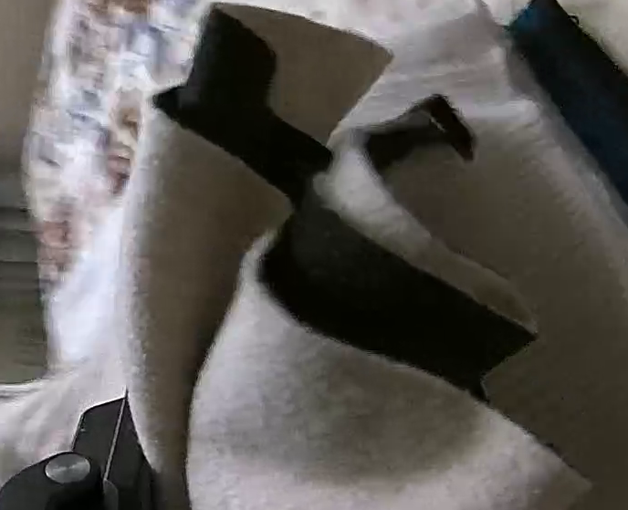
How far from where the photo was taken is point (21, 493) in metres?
0.067

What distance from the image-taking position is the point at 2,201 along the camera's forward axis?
62.56 inches

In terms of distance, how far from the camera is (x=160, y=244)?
0.078 meters

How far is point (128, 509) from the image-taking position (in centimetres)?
7.2

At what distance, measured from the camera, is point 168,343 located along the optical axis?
0.262ft
